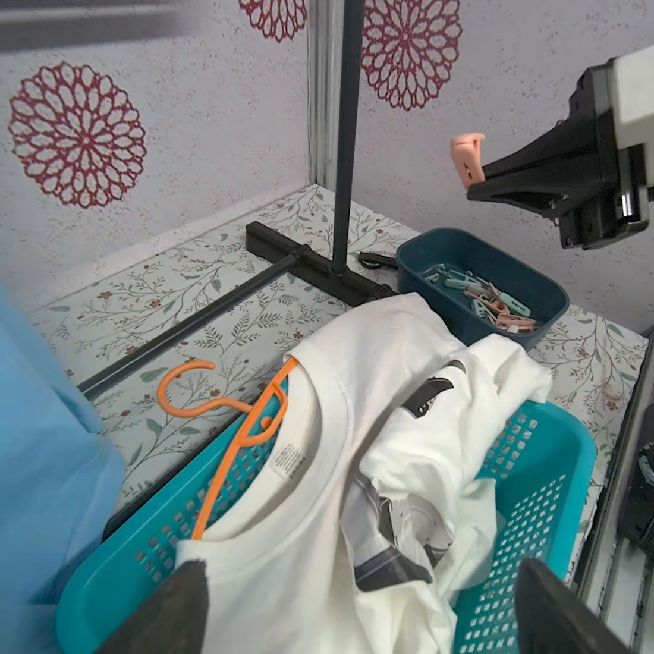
<question>Is the peach clothespin @ (468,157) on the left or right of the gripper as seen in the photo?</question>
<answer>right</answer>
<question>How close are the fingertips to the white t-shirt @ (324,494), distance-wise?</question>
<answer>0.194 meters</answer>
<question>Robot, how far up or down in your own frame do you need to shift to line up with the peach clothespin @ (468,157)?</question>
<answer>up: 0.078 meters</answer>
<question>What's the along-axis gap between the gripper tips and the peach clothespin @ (468,157)?</question>
<answer>0.203 meters</answer>
